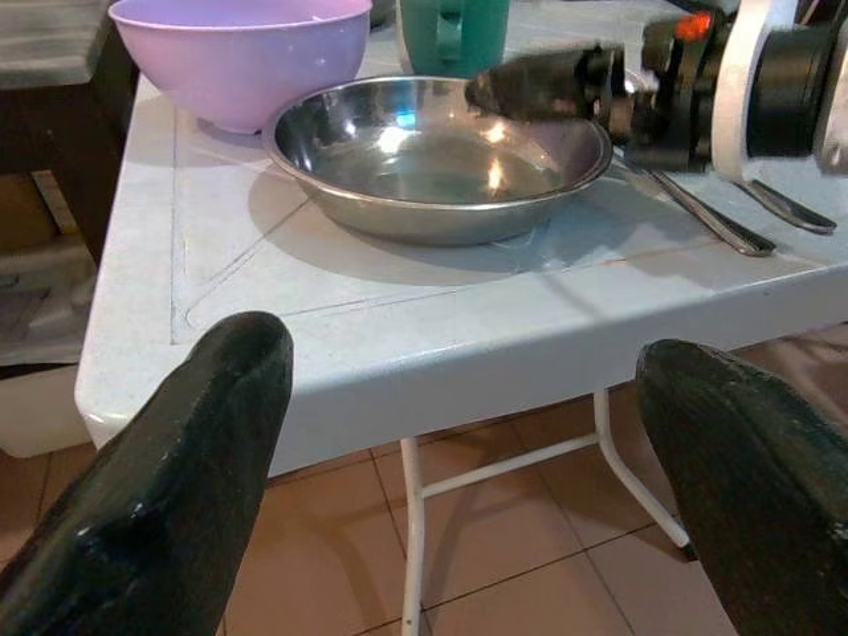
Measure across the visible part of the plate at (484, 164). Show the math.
Actual span ≈ 14.4 cm
Endpoints: (267, 149), (602, 173)
Span in the image = √((602 - 267)² + (173 - 149)²) = 336 px
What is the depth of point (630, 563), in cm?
85.2
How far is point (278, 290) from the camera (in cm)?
20.6
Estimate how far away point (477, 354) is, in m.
0.190
